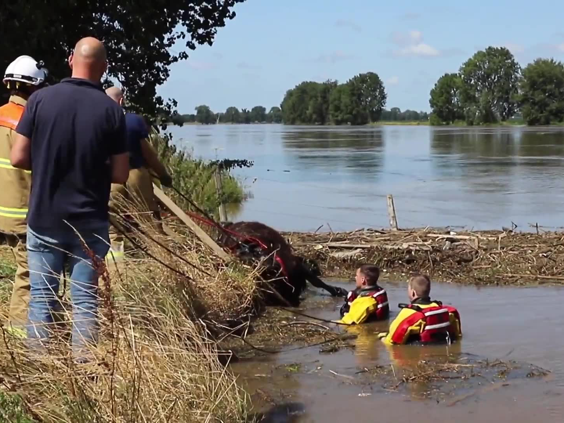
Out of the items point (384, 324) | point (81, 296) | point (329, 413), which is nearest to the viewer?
point (81, 296)

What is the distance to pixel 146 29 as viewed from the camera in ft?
52.8

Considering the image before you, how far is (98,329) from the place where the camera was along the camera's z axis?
4.10m

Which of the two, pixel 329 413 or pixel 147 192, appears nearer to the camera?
pixel 329 413

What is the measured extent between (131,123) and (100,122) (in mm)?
2434

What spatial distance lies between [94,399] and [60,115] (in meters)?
1.44

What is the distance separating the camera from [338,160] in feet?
148

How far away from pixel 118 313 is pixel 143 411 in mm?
443

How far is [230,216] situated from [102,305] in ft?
55.1

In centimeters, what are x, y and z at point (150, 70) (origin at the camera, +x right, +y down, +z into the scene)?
(-253, -272, 1672)

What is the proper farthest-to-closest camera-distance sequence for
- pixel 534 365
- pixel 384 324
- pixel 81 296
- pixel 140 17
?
pixel 140 17, pixel 384 324, pixel 534 365, pixel 81 296

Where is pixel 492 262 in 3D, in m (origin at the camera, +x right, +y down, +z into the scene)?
(2.56, 0.62, 10.66)

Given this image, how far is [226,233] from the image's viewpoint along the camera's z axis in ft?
28.5

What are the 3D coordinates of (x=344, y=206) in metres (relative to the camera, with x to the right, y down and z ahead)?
(1.61, -0.13, 22.33)

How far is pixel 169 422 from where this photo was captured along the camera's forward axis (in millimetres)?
3893

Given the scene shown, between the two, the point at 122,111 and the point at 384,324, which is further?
the point at 384,324

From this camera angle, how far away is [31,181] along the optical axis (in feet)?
14.7

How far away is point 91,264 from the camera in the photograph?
421 centimetres

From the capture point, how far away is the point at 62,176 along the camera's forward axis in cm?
435

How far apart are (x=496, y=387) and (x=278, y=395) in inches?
58.7

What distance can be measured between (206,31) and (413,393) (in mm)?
12697

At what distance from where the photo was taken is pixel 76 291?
4.40 metres

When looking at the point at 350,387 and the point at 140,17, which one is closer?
the point at 350,387
